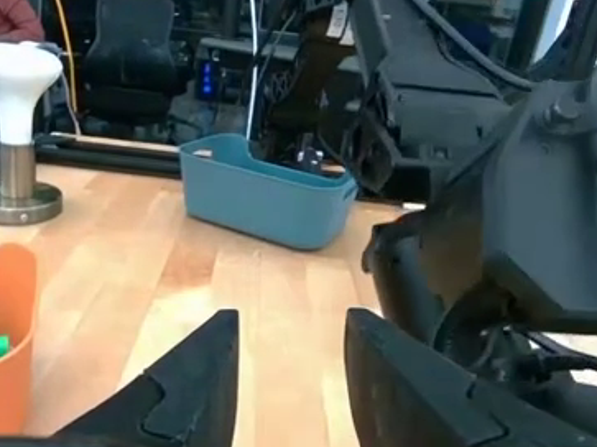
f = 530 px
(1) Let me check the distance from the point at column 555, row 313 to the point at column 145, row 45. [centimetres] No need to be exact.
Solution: The estimated distance from the point at column 145, row 45 to the point at column 555, row 313 is 330 centimetres.
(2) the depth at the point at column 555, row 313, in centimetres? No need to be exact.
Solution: The z-distance from the camera to the point at column 555, row 313 is 16 centimetres.
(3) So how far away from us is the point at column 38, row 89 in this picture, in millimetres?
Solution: The point at column 38, row 89 is at a depth of 535 millimetres.
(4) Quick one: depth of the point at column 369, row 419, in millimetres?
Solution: Along the camera's viewing axis, the point at column 369, row 419 is 89 millimetres out.
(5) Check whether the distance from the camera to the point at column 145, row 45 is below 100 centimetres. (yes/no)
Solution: No
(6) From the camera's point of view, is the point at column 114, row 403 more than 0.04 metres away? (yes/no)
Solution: Yes
